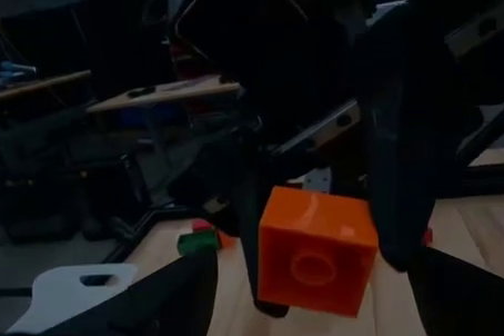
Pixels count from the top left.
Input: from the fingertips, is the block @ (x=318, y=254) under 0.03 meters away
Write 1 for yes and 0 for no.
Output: 1
